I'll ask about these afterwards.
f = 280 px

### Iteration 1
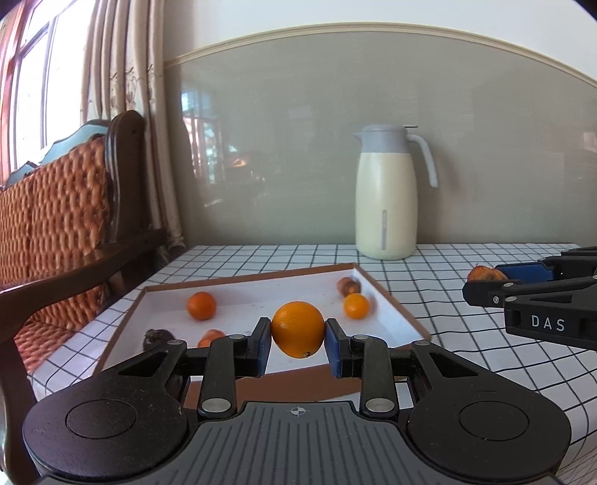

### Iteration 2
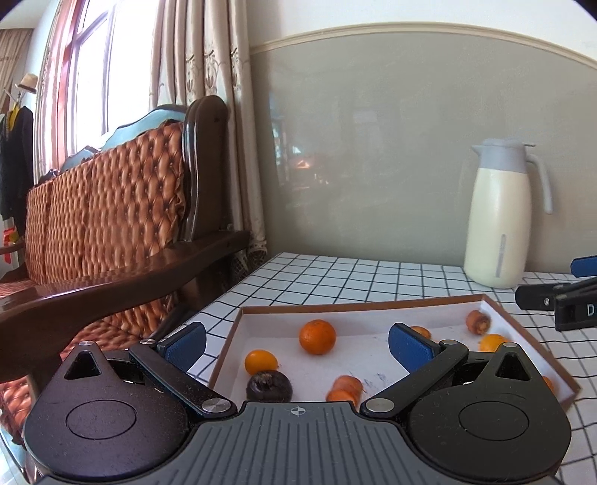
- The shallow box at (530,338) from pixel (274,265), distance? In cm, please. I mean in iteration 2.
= 51.4
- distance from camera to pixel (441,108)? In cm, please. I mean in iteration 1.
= 55.2
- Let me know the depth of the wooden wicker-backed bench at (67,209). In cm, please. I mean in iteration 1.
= 58.2
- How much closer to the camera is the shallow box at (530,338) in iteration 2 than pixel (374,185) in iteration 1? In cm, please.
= 29.8
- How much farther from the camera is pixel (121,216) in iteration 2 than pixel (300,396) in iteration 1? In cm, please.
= 40.4
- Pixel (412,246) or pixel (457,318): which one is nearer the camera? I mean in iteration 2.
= pixel (457,318)
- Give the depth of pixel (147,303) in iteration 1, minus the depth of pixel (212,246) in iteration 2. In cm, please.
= -16.7
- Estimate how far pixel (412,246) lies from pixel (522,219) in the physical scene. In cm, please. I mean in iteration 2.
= 27.3
